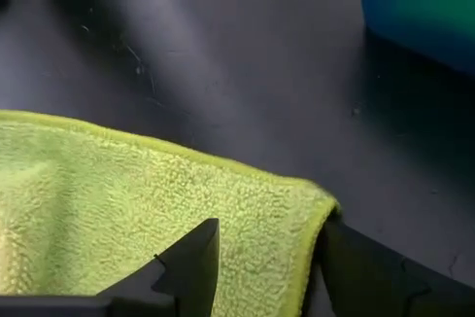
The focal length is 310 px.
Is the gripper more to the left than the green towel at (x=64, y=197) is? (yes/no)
no
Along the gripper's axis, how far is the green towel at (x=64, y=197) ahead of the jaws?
approximately 4 centimeters
